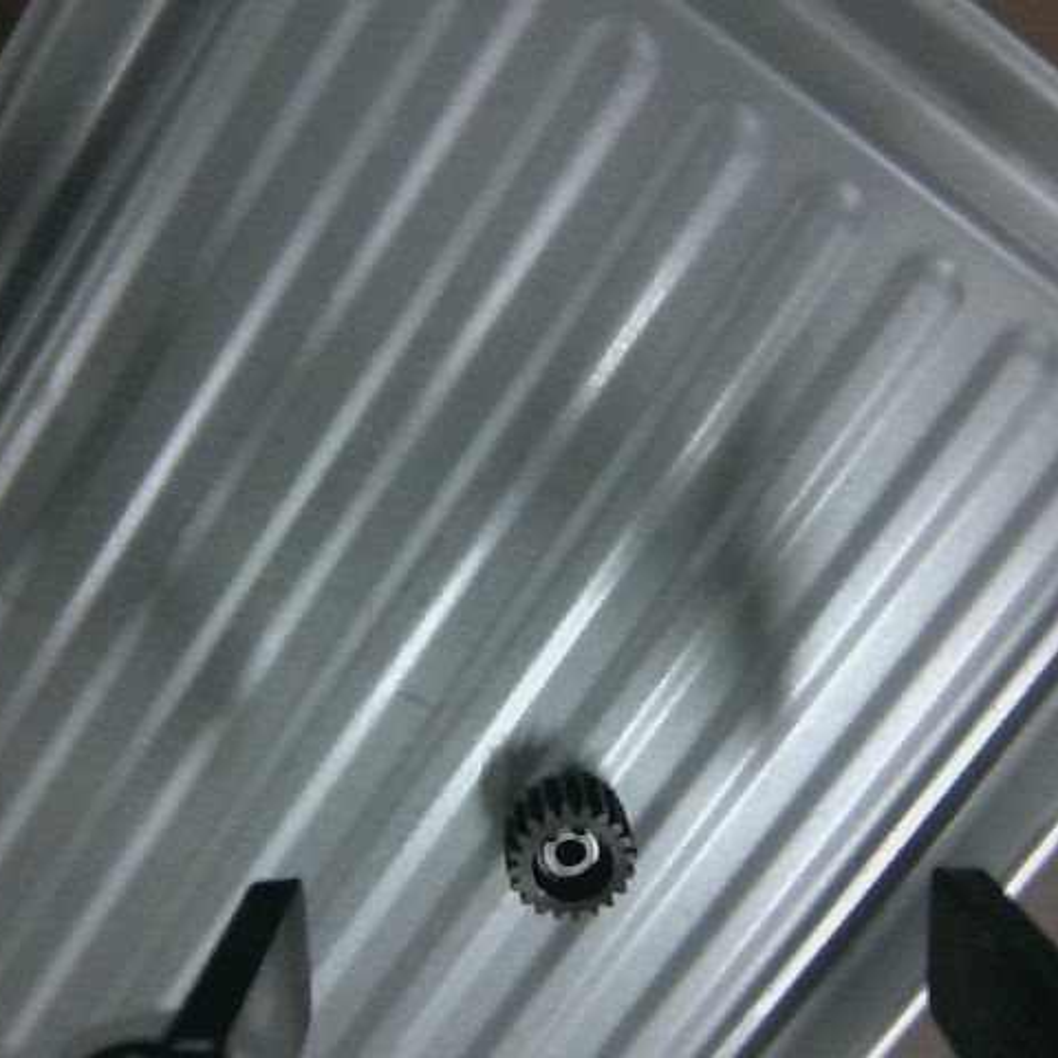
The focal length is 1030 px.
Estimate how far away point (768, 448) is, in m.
0.166
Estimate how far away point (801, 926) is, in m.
0.183
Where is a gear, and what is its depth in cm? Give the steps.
Position in the image: (571, 849)
Opposite edges: (555, 776), (582, 910)
Size in the image = sqrt((582 - 555)^2 + (910 - 776)^2) = 137 px
Actual size: about 2.2 cm
Depth = focal length * actual size / size in the image = 1030 * 2.2 / 137 = 16.5 cm
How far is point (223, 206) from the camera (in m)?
0.157
